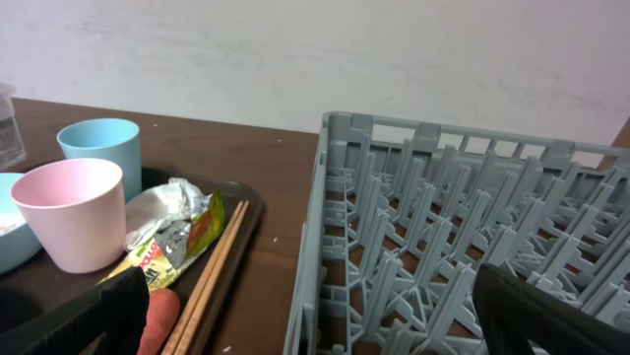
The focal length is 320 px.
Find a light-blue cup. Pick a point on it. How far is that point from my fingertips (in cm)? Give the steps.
Where the fingertips would meet: pixel (311, 293), depth ≈ 9.5 cm
Light-blue cup: pixel (103, 138), depth ≈ 36.0 cm
Forward = object depth - fingertip depth = 36.0 - 9.5 = 26.5 cm
Right of the fingertips ≈ -23.6 cm
Down from the fingertips ≈ -7.7 cm
Total distance = √(forward² + right² + down²) = √(26.5² + (-23.6)² + (-7.7)²) = 36.3 cm
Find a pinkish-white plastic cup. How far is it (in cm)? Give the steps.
Pixel: (69, 193)
Edge pixels: (64, 159), (74, 272)
Span in the image = √((74 - 64)² + (272 - 159)²) = 113 px
Real span ≈ 10.0 cm
Distance = focal length · real span / span in the image = 320 · 10.0 / 113 = 28.3 cm
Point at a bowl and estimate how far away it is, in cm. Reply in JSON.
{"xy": [21, 246], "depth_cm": 27.6}
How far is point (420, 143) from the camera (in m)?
0.431
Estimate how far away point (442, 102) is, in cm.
57.3
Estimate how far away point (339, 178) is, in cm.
45.6
